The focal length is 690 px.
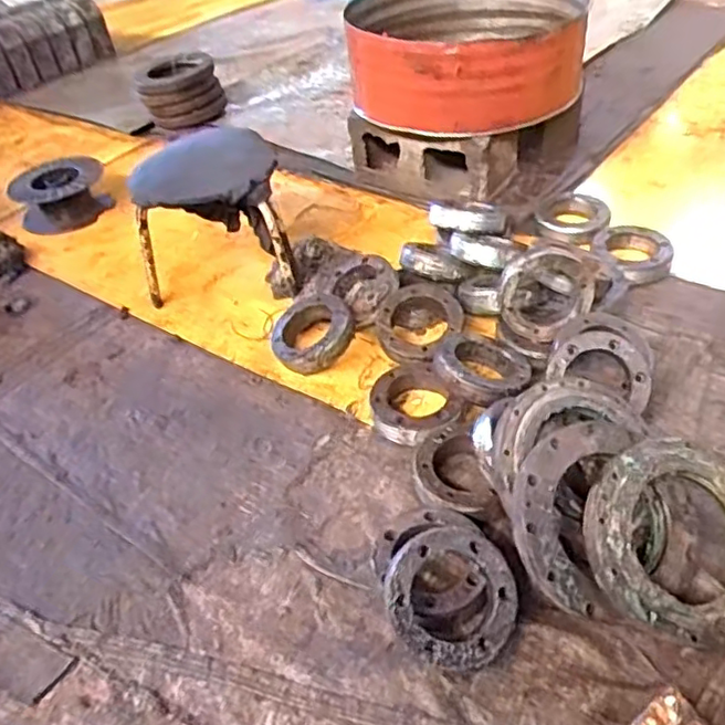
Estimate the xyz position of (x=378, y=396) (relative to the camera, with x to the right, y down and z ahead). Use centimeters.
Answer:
(2.7, 5.6, 113.7)

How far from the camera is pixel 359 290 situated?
134.9 cm

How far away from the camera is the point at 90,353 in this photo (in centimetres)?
142.6

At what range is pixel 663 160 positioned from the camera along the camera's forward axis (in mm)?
1590

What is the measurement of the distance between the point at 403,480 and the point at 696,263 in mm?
741

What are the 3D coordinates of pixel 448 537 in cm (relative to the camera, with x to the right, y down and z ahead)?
(10.6, 21.8, 85.2)

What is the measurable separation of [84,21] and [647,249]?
169.6cm

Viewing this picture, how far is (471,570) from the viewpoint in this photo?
894 millimetres

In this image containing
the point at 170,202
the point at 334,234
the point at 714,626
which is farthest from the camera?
the point at 334,234

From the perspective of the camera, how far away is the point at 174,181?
1253mm

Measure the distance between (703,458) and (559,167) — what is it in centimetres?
92.3

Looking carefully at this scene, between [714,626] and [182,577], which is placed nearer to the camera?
[714,626]

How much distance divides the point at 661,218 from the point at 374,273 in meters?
0.645

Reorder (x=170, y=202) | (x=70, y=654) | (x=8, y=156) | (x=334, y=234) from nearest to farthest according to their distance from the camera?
(x=70, y=654), (x=170, y=202), (x=334, y=234), (x=8, y=156)

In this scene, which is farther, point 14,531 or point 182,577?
point 14,531

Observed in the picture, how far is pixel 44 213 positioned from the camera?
1655mm

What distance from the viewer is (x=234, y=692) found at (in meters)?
0.866

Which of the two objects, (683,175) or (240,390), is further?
(683,175)

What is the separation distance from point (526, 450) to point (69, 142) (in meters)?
1.659

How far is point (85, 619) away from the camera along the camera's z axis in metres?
0.996

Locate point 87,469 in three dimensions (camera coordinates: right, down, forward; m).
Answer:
(-0.482, 0.187, 1.205)

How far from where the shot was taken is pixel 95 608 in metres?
1.008

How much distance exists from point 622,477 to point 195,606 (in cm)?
59.9
